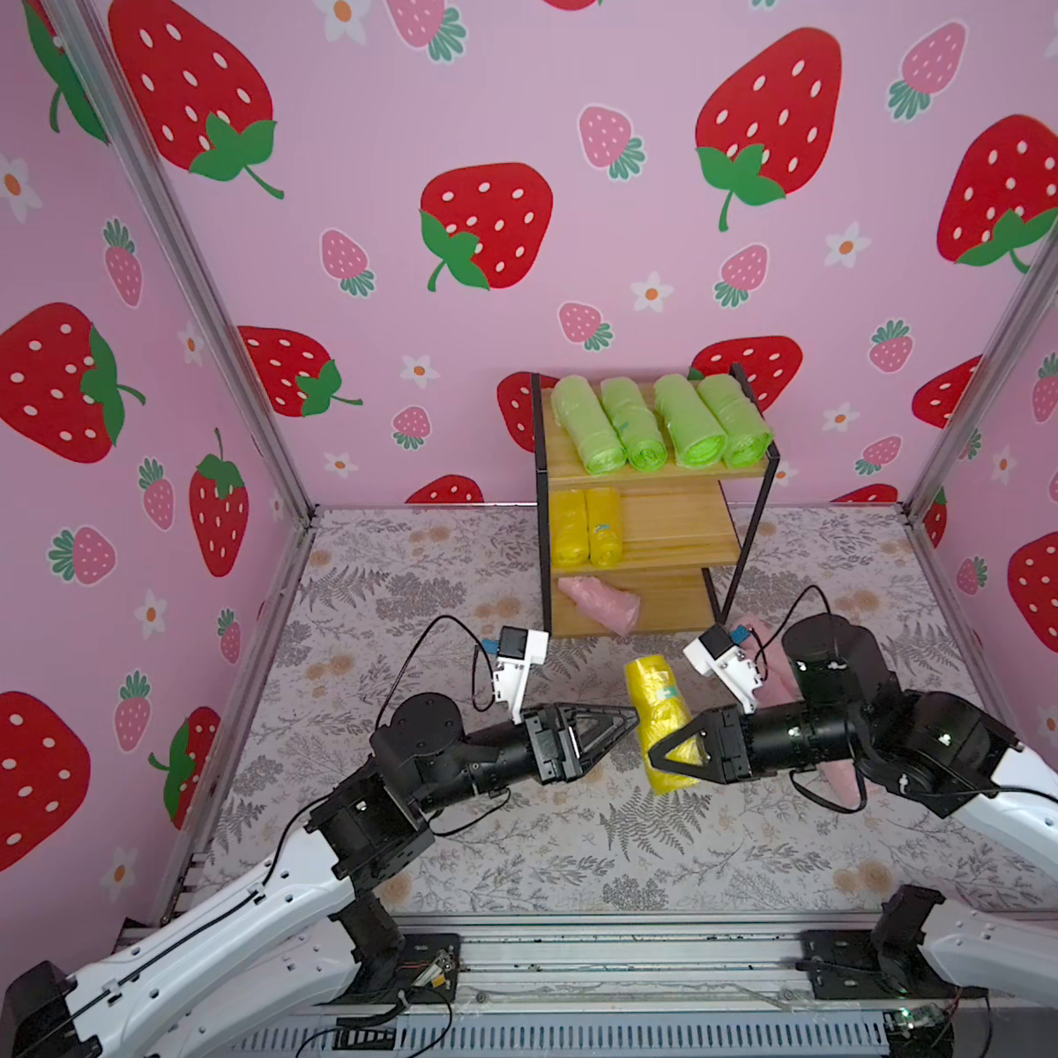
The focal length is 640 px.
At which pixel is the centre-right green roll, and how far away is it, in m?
(744, 435), 0.775 m
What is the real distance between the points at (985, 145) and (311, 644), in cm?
117.3
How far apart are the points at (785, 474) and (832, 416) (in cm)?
14.5
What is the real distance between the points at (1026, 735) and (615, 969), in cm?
71.6
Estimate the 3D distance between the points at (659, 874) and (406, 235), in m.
0.92
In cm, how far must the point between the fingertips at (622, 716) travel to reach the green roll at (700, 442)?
35.1
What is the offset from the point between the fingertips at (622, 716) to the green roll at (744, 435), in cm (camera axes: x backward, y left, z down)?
-14.2, -15.8, -30.6
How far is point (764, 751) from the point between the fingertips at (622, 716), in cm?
13.8
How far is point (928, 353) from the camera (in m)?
1.03
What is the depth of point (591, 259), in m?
0.92
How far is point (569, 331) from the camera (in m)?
1.00
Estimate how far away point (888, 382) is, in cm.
106.7
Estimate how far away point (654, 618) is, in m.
1.05
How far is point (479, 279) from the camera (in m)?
0.94
